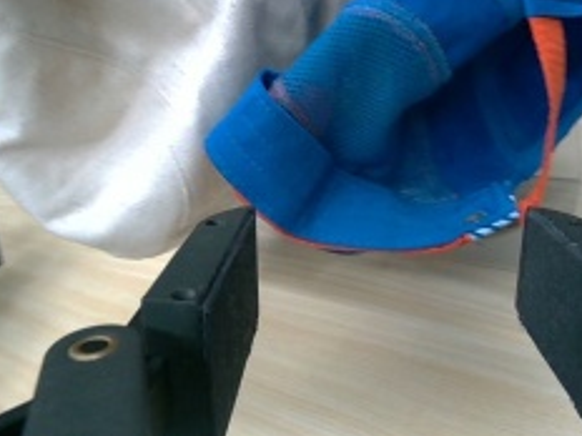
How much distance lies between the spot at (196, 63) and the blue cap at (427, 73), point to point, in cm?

They're about 8.3 cm apart.

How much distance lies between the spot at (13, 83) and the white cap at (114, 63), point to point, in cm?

They're about 3.4 cm apart.

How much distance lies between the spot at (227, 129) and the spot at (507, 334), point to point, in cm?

They're about 17.2 cm apart.

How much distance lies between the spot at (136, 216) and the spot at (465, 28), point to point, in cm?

They're about 13.5 cm apart.

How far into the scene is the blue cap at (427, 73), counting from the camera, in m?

The camera is 0.182 m from the blue cap at (427, 73).

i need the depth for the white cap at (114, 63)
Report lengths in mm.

207 mm or so.

